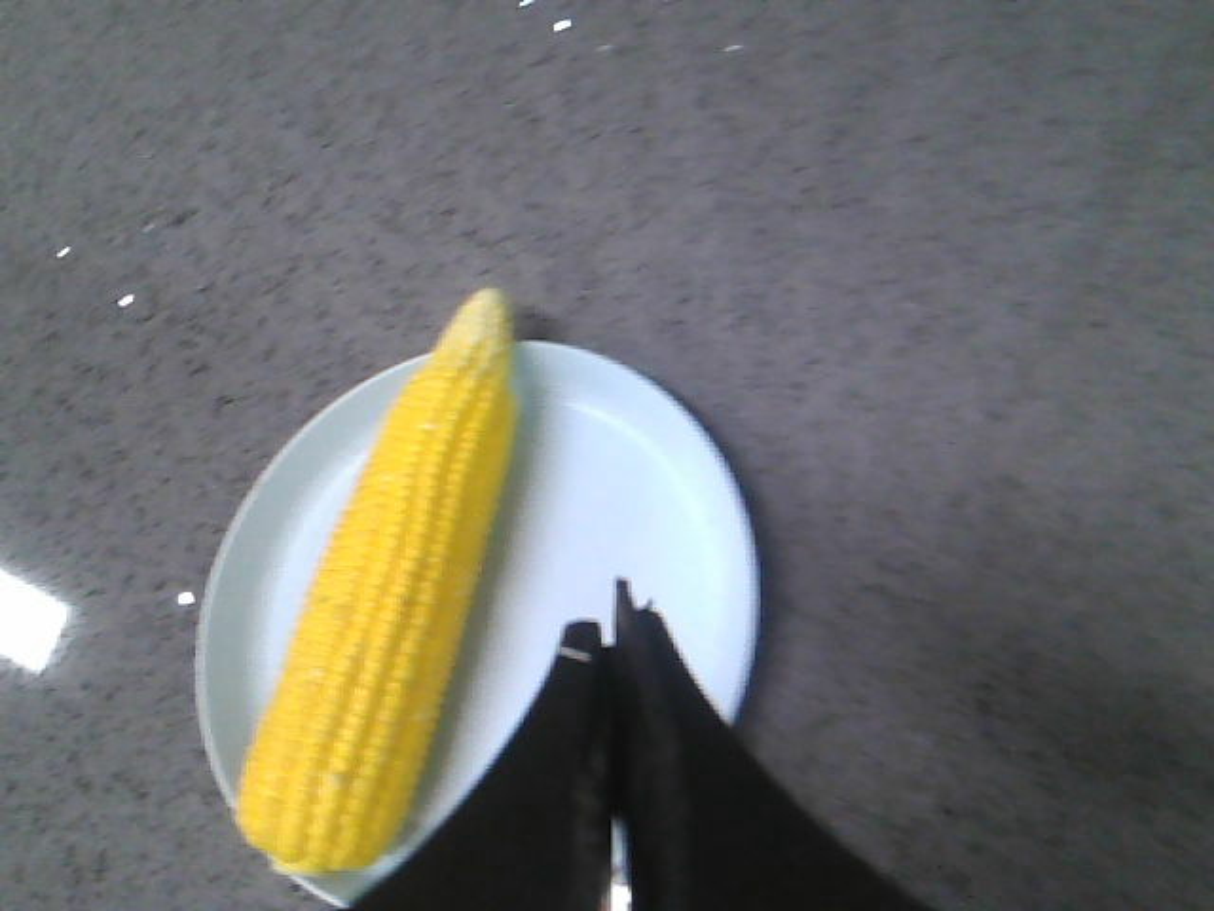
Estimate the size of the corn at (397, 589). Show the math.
Physical size ≈ 18.4 cm
Endpoints: (295, 872), (504, 297)
Size in the image = √((504 − 295)² + (872 − 297)²) = 612 px
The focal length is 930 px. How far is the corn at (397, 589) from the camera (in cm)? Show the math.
Depth = focal length × physical size ÷ size in the image = 930 × 18.4 ÷ 612 = 28.0 cm
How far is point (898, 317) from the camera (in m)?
0.32
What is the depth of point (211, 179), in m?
0.41
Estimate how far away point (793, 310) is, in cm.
32.9
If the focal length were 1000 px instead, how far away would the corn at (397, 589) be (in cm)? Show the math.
Depth = focal length × physical size ÷ size in the image = 1000 × 18.4 ÷ 612 = 30.1 cm
